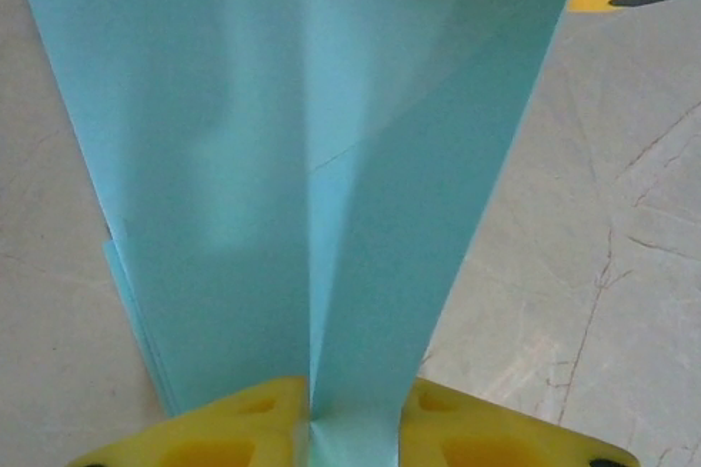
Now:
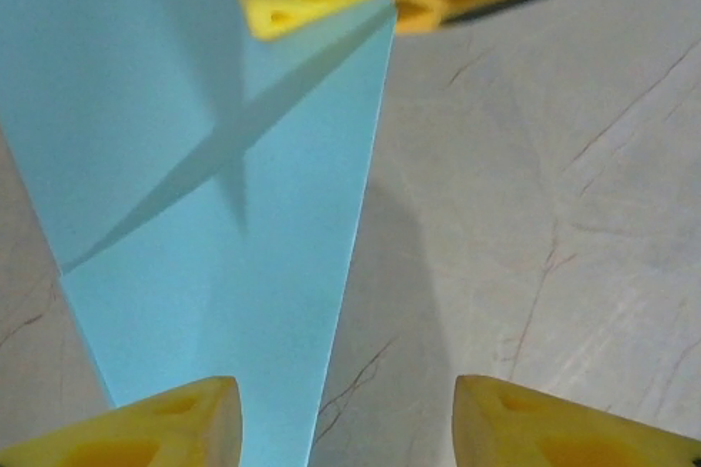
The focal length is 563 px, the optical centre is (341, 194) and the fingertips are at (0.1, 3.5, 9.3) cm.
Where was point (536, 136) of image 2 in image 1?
[591, 134]
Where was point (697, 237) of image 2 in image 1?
out of view
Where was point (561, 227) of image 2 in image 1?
[616, 238]
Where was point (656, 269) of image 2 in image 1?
out of view
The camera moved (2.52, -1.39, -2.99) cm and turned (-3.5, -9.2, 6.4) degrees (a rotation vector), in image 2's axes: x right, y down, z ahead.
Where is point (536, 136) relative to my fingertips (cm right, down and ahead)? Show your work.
Match in image 1: (591, 134)
Lens distortion: small
Without the rotation = (591, 134) rotated by (3.5, 9.2, -6.4) degrees = (700, 56)
Parallax in x = 700 − 536 = 164 px
Pixels from centre = 700 − 341 = 359 px
Depth = (focal length × move right − pixels from centre × move ahead) ÷ parallax = (563 × 2.52 − 359 × (-2.99)) ÷ 164 = (1418.76 − (-1073.41)) ÷ 164 = 2492.17 ÷ 164 = 15.2 cm
Right of the camera = (x − centre x) × depth ÷ focal length = (536 − 341) × 15.2 ÷ 563 = 5.3 cm
Down from the camera = (y − centre y) × depth ÷ focal length = (136 − 194) × 15.2 ÷ 563 = -1.6 cm
From the fingertips = (right, down, depth) − fingertips = (5.3, -1.6, 15.2) − (0.1, 3.5, 9.3) = (5.2, -5.1, 5.9) cm
Would closing now pinch that exact spot? no
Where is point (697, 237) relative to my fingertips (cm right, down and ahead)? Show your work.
Match in image 1: out of view, so can't triangulate
Estimated depth ≈ 14.8 cm
Right of the camera = (x − centre x) × depth ÷ focal length = (697 − 341) × 14.8 ÷ 563 = 9.4 cm
Down from the camera = (y − centre y) × depth ÷ focal length = (237 − 194) × 14.8 ÷ 563 = 1.1 cm
From the fingertips = (right, down, depth) − fingertips = (9.4, 1.1, 14.8) − (0.1, 3.5, 9.3) = (9.3, -2.4, 5.5) cm
Would closing now pinch that exact spot? no
